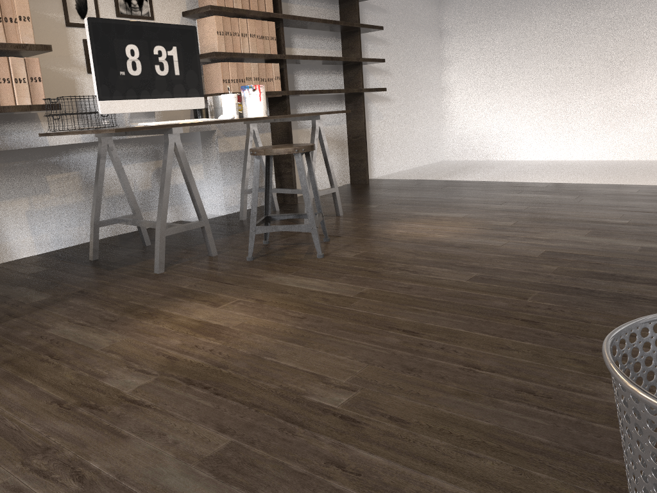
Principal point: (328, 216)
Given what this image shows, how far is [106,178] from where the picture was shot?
3.45 m

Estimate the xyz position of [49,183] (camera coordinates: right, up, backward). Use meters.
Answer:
(-1.56, 0.19, -3.18)

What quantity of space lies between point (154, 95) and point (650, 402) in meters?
2.79

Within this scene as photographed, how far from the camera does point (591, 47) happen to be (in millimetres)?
5411

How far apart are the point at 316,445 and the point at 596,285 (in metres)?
1.30

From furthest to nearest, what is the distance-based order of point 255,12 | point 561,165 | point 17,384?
point 561,165, point 255,12, point 17,384

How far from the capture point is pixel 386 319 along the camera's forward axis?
184 centimetres

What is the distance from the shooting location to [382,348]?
5.30 feet

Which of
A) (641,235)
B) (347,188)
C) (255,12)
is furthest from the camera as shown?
(347,188)

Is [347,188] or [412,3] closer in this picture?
[347,188]

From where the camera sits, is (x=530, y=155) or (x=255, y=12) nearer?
(x=255, y=12)

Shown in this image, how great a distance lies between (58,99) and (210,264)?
3.57ft

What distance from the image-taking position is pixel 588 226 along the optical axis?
2.87m

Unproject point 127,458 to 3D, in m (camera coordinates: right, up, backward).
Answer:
(-0.42, -0.50, -1.18)

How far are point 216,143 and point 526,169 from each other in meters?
2.92

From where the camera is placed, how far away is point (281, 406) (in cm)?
135

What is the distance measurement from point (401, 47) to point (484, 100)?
1.14 m

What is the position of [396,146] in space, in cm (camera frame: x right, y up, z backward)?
(69, 71, -574)

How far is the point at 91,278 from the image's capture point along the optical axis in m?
2.59

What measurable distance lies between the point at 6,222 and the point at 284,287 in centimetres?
173

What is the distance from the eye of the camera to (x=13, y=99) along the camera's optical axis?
8.53 feet

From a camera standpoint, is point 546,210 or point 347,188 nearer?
point 546,210

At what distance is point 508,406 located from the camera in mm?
1271
